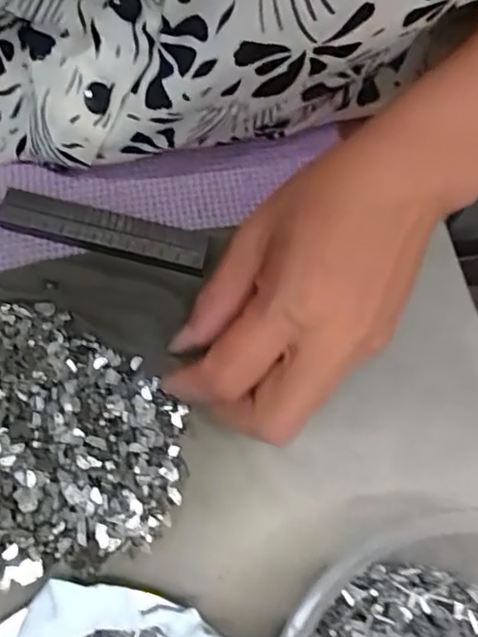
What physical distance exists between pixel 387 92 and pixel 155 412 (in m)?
0.201

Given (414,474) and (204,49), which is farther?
(414,474)

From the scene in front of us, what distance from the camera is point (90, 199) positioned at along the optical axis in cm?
28.4

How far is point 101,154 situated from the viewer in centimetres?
25.3

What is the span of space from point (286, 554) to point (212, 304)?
0.110m

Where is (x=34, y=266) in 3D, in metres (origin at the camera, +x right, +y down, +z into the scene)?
(-0.097, -0.024, 0.262)

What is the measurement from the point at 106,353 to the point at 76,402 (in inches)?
1.05

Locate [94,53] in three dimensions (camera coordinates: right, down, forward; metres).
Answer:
(-0.060, -0.107, 0.234)

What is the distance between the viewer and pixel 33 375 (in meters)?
0.240

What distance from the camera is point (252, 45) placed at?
0.204 meters

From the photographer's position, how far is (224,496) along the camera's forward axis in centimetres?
24.5

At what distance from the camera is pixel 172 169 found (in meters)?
0.298

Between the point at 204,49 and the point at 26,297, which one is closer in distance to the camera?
the point at 204,49

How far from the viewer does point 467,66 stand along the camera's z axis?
0.233m

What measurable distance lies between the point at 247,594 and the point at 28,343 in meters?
0.141

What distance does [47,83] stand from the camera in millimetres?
238

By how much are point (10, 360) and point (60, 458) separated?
49 mm

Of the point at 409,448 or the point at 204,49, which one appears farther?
the point at 409,448

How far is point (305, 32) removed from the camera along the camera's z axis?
0.664 ft

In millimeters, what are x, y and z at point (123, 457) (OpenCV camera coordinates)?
(-49, 58, 235)

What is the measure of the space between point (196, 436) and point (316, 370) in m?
0.071
